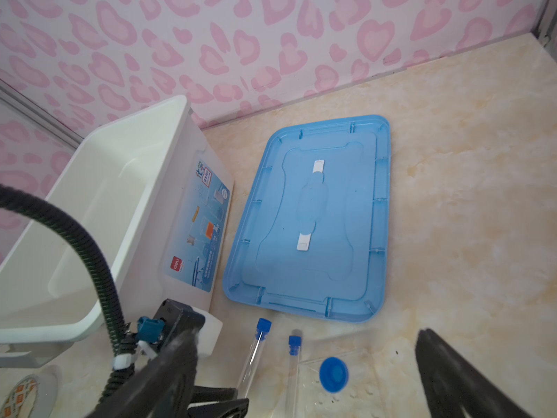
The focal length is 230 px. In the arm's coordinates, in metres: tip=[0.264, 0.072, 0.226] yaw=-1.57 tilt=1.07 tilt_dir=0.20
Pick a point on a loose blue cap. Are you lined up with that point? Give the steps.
Loose blue cap: pixel (332, 374)
Spot straight below the gripper: (369, 359)
Gap right in the image ≈ -0.002 m
Gap up in the image ≈ -0.011 m
Image right, in the arm's axes = (cos(yaw), sin(yaw)) = (cos(-1.57), sin(-1.57)) = (0.001, -1.000)
Image up, in the arm's axes = (-sin(yaw), cos(yaw)) = (1.000, 0.001)
Move = gap right * image right + gap up * image up = -0.002 * (0.001, -1.000) + (-0.011) * (1.000, 0.001) = (-0.011, 0.002) m
New position = tip + move = (0.264, 0.072) + (-0.011, 0.002) = (0.253, 0.074) m
Length of the move = sqrt((-0.011)^2 + 0.002^2) = 0.011 m
Lined up (within 0.02 m)? 0.011 < 0.02, so yes
